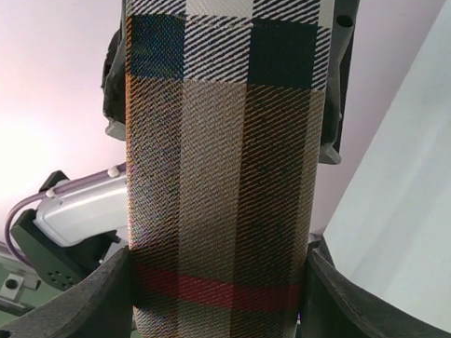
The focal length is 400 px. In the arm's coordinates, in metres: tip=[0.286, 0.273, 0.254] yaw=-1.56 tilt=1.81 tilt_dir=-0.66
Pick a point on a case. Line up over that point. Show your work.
Case: at (225, 173)
Spot straight below the gripper: right of the picture
Gap right in the picture ≈ 0.032 m (as if seen from straight overhead; perspective puts the point's pixel left of the landing spot)
Gap up in the picture ≈ -0.034 m
Picture right, in the arm's axes = (cos(yaw), sin(yaw)) = (cos(-1.56), sin(-1.56)) = (0.011, -1.000)
Picture up, in the arm's axes = (-sin(yaw), cos(yaw)) = (1.000, 0.011)
Move = gap right × picture right + gap up × picture up = 0.032 × (0.011, -1.000) + (-0.034) × (1.000, 0.011) = (-0.034, -0.032) m
Target = tip + move = (0.286, 0.273) + (-0.034, -0.032) = (0.252, 0.241) m
Distance to move = √((-0.034)² + (-0.032)²) = 0.047 m
Lined up already (within 0.02 m)? 0.047 ≥ 0.02, so no
